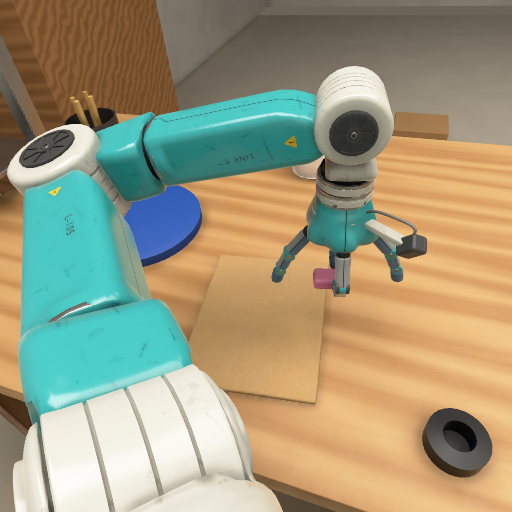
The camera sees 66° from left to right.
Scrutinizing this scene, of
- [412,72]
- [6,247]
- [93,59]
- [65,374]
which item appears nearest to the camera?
[65,374]

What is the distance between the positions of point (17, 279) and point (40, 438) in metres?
0.645

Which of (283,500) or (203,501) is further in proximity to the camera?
(283,500)

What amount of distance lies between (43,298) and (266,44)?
4395mm

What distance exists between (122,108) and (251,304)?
1567 millimetres

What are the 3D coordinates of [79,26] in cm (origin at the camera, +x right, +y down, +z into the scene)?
(-68.6, -89.2, 153.6)

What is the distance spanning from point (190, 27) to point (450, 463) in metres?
3.874

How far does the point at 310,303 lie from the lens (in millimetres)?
633

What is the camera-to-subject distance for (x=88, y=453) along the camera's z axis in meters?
0.165

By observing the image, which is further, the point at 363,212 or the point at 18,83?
the point at 18,83

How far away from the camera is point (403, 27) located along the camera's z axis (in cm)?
412.1

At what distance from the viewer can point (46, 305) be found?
0.835 ft

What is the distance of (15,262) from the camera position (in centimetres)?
77.1

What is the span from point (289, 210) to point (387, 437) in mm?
474

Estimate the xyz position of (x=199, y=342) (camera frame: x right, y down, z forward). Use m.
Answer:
(-0.085, 0.130, 0.595)

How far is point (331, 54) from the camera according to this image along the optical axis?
3691mm

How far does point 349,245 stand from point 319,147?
11.5cm

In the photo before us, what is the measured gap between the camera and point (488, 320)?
594mm

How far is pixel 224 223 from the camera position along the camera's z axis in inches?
31.85

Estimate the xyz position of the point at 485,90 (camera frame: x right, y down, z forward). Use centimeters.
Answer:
(167.5, -120.8, 288.4)

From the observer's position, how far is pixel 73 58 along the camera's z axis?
1.535 metres

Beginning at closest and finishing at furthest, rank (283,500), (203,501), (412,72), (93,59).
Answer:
(203,501) < (283,500) < (93,59) < (412,72)
